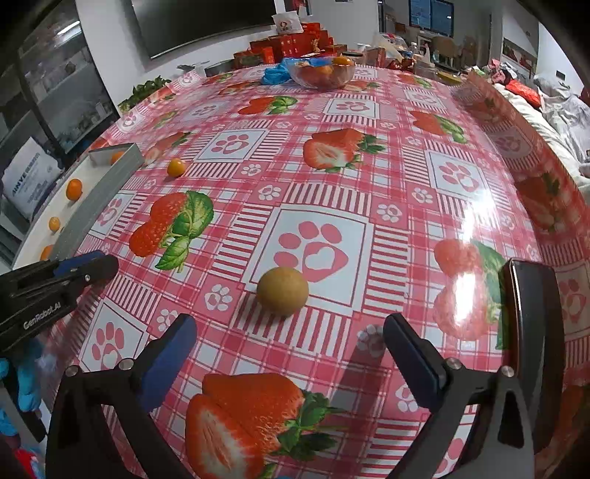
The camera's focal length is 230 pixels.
I'm about to grab the brown fruit. How wide is it?
~0.026 meters
